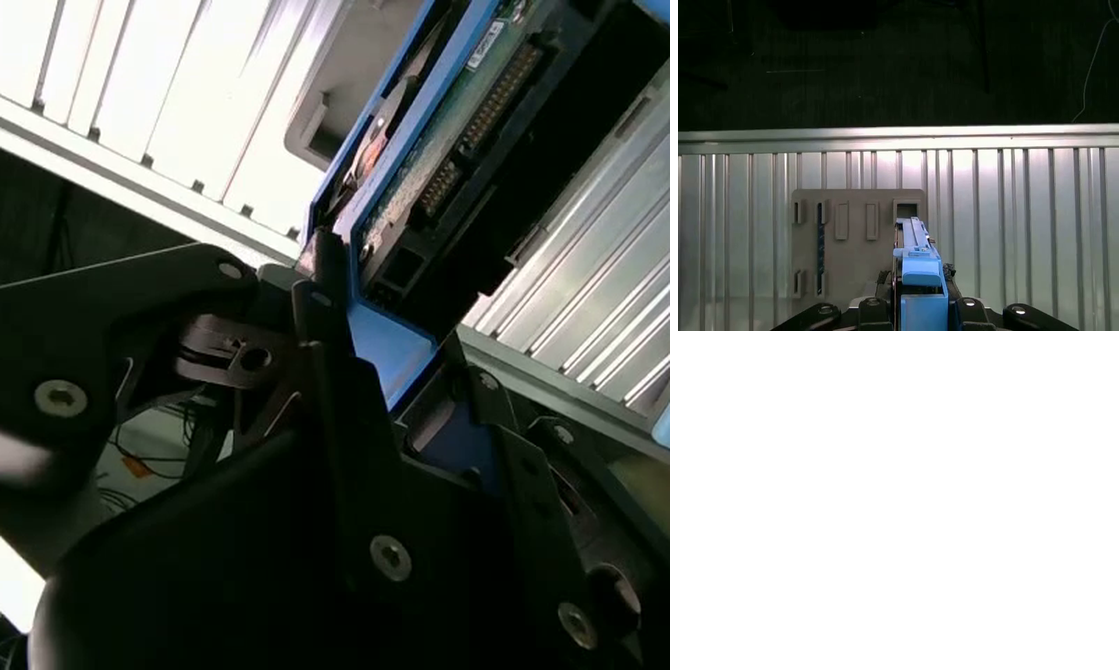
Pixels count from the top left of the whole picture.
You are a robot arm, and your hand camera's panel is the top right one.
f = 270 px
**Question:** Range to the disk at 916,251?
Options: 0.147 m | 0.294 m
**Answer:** 0.147 m

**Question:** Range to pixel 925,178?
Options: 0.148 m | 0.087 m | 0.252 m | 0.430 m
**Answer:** 0.430 m

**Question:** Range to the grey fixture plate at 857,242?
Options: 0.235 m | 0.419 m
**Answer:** 0.419 m

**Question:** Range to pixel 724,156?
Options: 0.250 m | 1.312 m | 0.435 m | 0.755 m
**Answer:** 0.435 m

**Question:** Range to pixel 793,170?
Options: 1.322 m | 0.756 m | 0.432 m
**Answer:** 0.432 m

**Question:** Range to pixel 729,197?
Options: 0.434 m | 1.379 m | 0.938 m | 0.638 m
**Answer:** 0.434 m

